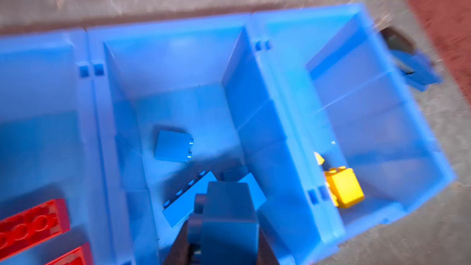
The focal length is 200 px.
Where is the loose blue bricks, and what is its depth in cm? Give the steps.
Position in the image: (173, 146)
Endpoints: (155, 144), (191, 148)
Span in the image = sqrt((191 - 155)**2 + (148 - 144)**2) = 36 px
Physical span ~ 4.2 cm
Distance = focal length * physical span / span in the image = 200 * 4.2 / 36 = 23.3 cm
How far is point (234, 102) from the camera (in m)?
0.27
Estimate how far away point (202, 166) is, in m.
0.26
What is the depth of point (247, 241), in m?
0.07
